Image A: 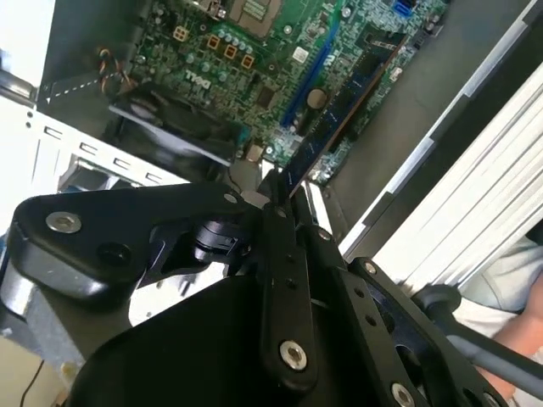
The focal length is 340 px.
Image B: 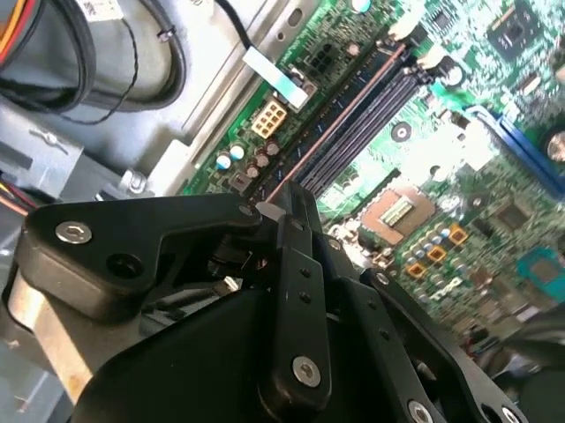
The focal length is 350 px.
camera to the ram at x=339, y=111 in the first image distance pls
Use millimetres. 138 mm
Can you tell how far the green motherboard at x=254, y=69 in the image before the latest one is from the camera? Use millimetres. 341 mm
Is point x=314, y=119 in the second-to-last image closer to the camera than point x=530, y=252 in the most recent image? no
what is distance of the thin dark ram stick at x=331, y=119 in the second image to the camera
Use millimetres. 168 mm
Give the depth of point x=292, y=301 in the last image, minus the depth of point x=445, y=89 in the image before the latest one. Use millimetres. -186 mm
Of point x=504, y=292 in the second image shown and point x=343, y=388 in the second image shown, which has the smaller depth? point x=343, y=388 in the second image shown
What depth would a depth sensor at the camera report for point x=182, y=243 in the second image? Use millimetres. 89 mm
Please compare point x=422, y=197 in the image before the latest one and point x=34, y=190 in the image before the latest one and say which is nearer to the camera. point x=422, y=197 in the image before the latest one
